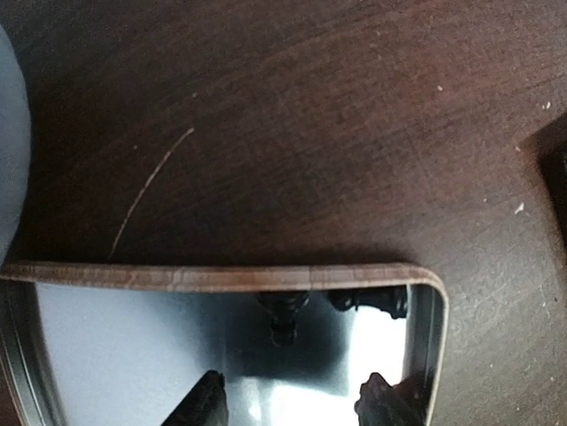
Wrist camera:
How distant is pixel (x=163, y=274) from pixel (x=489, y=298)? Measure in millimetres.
around 118 millimetres
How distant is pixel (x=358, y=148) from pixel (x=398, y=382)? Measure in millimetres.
around 86 millimetres
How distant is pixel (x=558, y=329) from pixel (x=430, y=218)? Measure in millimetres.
around 89 millimetres
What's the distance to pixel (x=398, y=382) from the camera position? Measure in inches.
around 4.4 inches
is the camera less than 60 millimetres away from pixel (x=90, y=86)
no
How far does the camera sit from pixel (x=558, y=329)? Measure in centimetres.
around 11.3 centimetres
